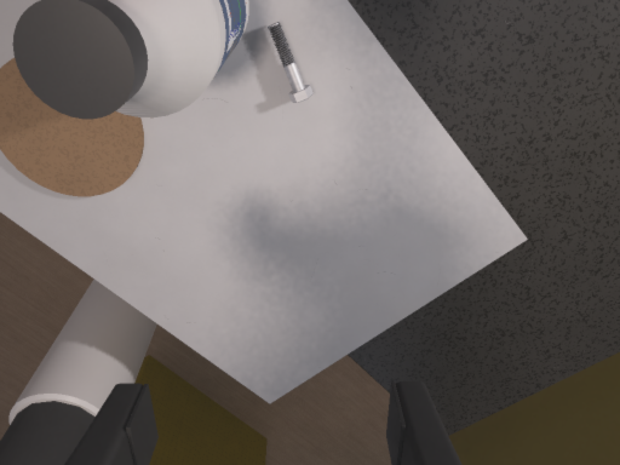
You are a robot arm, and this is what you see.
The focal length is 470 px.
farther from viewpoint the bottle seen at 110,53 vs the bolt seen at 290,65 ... The bolt.
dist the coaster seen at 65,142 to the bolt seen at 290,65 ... 152 mm.
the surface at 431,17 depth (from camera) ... 271 mm.
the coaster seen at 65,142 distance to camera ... 299 mm.
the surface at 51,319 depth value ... 1586 mm.
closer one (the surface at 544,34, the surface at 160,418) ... The surface at 544,34.
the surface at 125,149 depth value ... 302 mm.
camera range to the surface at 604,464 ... 385 mm.
